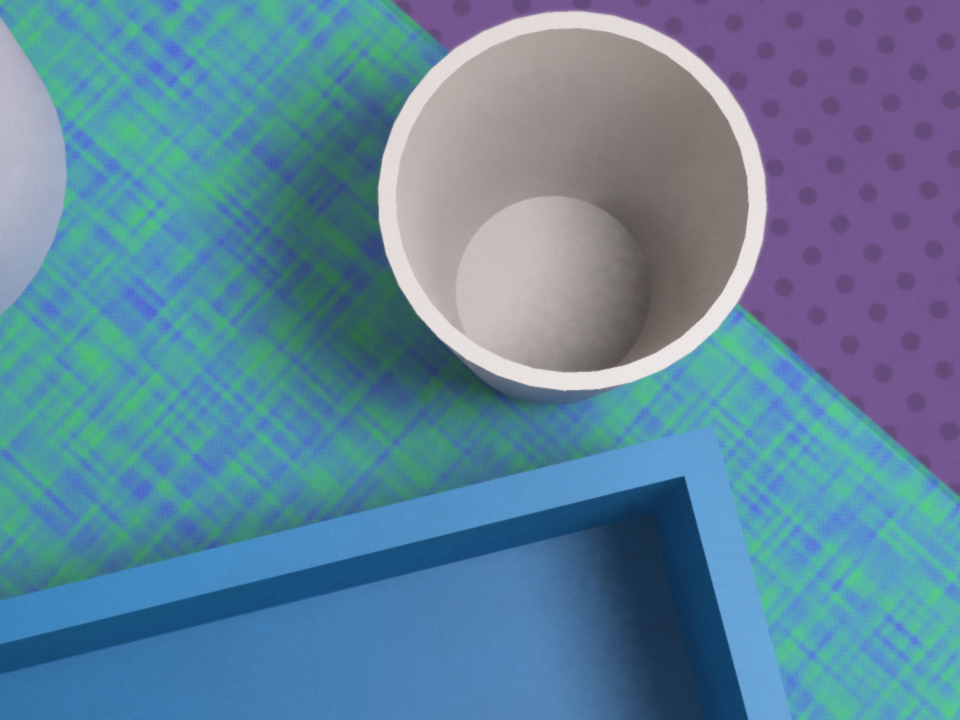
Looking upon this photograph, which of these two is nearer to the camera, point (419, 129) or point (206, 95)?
point (419, 129)

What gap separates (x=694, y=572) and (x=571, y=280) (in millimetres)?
82

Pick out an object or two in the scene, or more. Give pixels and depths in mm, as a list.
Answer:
- cup (571,203): 471 mm

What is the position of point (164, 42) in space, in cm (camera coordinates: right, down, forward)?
(-6.7, -6.7, 48.0)

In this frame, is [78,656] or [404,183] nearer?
[404,183]

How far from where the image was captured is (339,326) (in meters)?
0.471

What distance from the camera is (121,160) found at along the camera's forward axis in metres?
0.476

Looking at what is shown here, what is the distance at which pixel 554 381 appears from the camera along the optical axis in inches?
14.98

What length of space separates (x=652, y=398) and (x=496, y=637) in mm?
59

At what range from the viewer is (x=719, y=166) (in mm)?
401

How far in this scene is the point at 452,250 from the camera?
17.97 inches

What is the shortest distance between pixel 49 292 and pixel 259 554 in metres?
0.109

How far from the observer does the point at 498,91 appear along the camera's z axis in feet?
1.345

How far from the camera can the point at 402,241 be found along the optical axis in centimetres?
38.6

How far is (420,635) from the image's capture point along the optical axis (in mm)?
458

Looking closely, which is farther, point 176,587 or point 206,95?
point 206,95

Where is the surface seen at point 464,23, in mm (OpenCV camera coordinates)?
(-9, -188, 1266)

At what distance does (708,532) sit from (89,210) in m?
0.160
